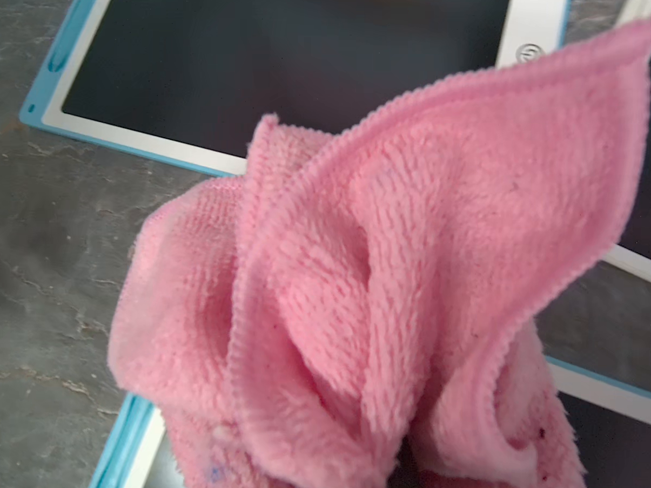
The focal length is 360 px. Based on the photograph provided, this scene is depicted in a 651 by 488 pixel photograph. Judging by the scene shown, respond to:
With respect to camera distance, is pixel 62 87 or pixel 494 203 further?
pixel 62 87

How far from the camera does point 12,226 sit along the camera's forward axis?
8.71 inches

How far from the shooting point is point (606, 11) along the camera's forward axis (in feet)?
0.588

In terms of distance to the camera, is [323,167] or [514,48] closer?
[323,167]

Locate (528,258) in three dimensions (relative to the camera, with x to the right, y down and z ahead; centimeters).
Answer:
(4.3, 0.3, 7.3)

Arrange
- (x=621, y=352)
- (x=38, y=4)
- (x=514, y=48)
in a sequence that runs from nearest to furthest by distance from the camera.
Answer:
(x=621, y=352)
(x=514, y=48)
(x=38, y=4)

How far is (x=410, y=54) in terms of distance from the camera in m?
0.194

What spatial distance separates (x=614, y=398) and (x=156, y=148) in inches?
9.86

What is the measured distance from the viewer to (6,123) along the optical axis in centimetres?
24.0

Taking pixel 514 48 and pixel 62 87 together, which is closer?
pixel 514 48

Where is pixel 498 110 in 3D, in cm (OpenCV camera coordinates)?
(3.7, -2.6, 7.3)

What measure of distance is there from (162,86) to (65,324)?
13.0cm

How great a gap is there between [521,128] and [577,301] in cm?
11.7

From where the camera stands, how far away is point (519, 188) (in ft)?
0.240

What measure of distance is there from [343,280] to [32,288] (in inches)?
8.00

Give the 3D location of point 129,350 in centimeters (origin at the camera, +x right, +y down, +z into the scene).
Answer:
(-5.0, 2.6, 10.1)

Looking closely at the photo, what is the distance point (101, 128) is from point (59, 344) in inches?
4.38

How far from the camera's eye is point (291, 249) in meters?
0.083

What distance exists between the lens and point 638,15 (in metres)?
0.173

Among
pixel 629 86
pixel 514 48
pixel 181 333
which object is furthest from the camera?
pixel 514 48

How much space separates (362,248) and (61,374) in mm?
186

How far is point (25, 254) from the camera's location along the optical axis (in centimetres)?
21.5

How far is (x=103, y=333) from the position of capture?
0.194 meters
